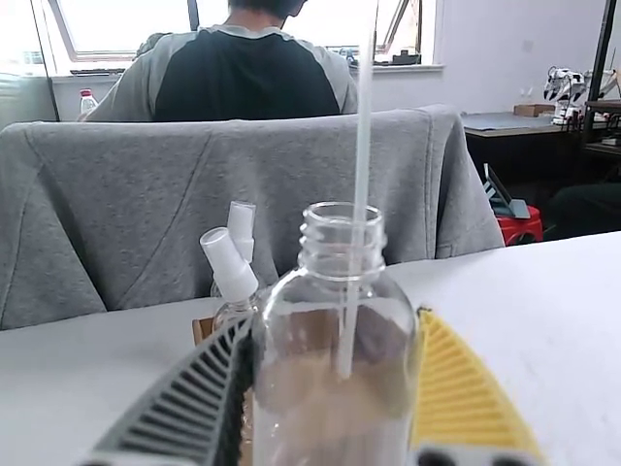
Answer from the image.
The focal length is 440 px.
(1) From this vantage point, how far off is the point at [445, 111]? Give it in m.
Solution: approximately 0.463 meters
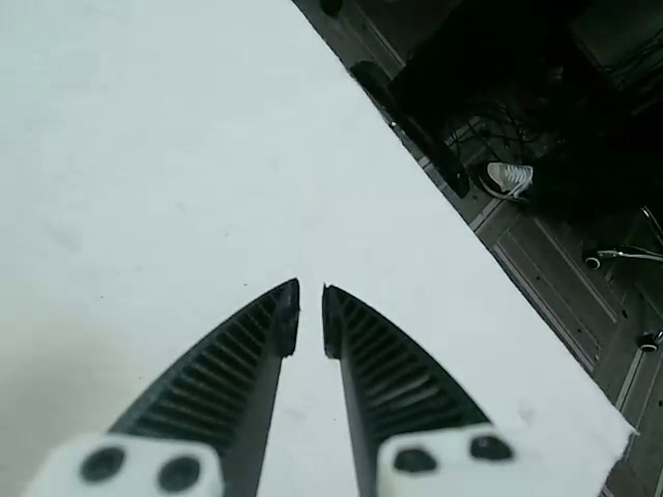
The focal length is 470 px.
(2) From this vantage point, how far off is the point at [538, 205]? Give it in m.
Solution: approximately 1.653 meters
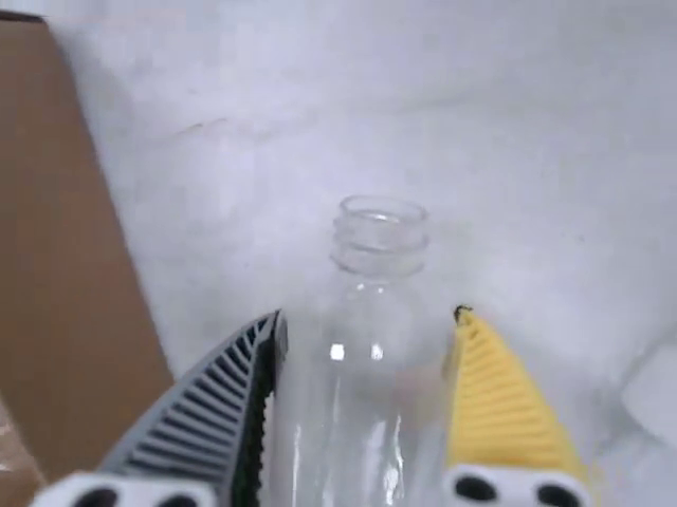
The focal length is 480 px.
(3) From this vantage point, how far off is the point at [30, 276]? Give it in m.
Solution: approximately 0.105 meters
